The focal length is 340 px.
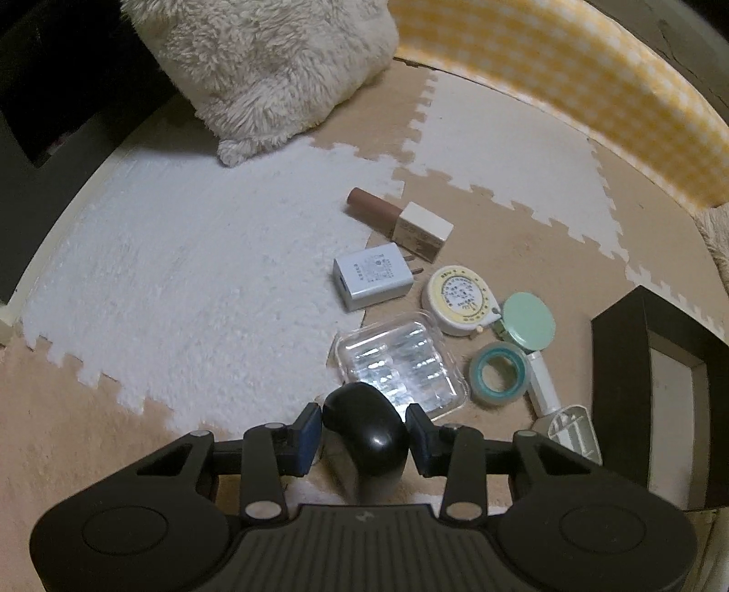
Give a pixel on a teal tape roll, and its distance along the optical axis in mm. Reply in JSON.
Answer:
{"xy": [499, 371], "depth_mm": 234}

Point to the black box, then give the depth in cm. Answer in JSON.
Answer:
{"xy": [620, 337], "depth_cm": 21.7}

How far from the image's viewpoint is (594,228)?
31.8 centimetres

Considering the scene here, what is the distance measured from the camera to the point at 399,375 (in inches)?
8.31

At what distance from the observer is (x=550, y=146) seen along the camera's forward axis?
371 millimetres

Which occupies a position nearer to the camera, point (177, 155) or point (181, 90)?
point (181, 90)

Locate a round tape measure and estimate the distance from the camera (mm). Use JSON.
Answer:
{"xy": [460, 296], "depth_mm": 234}

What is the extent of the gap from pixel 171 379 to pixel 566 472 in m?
0.225

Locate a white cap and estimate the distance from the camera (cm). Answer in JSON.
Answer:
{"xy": [401, 219], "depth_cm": 24.1}

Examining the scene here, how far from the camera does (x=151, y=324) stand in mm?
214

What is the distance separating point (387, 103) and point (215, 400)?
37.7 centimetres

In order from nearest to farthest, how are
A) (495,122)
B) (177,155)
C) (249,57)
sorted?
(249,57)
(177,155)
(495,122)

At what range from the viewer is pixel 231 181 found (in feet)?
0.887

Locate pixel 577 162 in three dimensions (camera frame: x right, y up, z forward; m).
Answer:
(0.305, 0.243, 0.370)

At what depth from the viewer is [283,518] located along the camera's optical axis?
6.0cm

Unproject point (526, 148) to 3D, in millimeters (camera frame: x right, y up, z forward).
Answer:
(212, 239, 356)

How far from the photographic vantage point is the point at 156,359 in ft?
0.675

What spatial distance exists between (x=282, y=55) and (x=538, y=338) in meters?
0.319

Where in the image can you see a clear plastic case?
[401,360]

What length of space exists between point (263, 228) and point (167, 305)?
9.7 cm

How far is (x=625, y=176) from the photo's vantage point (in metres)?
0.392

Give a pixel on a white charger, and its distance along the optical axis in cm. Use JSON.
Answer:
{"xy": [374, 276], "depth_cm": 22.5}

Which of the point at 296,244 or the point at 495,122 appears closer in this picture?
the point at 296,244
